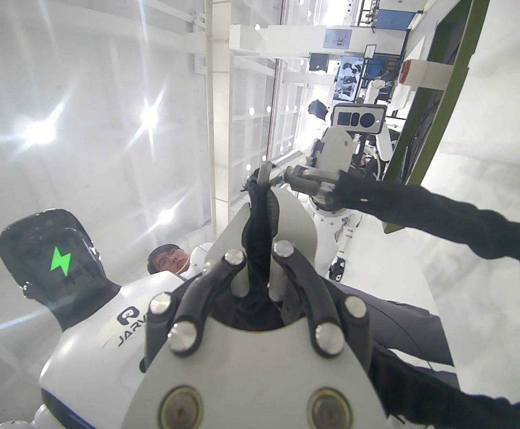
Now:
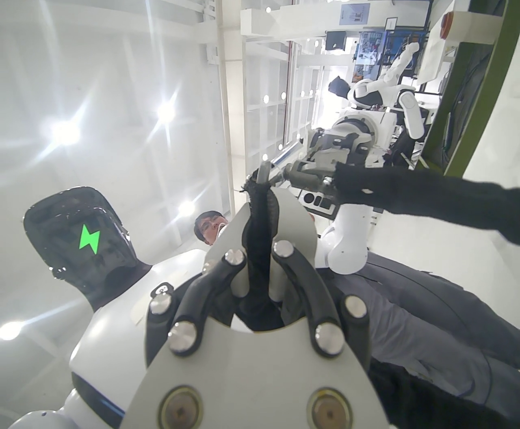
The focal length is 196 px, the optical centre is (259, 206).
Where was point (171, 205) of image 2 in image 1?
[149, 212]
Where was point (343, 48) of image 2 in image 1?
[325, 70]
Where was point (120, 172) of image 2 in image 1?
[97, 175]
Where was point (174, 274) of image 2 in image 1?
[142, 297]
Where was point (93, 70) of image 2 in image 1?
[76, 70]
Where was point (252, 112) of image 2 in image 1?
[238, 122]
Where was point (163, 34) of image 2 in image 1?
[151, 41]
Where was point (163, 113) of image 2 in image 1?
[146, 118]
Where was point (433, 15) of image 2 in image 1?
[408, 45]
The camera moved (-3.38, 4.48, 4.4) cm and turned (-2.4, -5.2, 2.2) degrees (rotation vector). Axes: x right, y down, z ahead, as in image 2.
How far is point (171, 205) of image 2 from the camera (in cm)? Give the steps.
Match in image 1: (149, 212)
Lens distortion: small
Corrected for the turn = (149, 212) rotated by (2.4, 5.2, -2.2) degrees = (172, 207)
Disparity in y = 207 − 205 = 2 px, too small to triangulate
Depth ≈ 456.2 cm
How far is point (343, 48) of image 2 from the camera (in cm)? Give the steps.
Match in image 1: (325, 70)
Lens distortion: too large to triangulate
Depth ≈ 499.1 cm
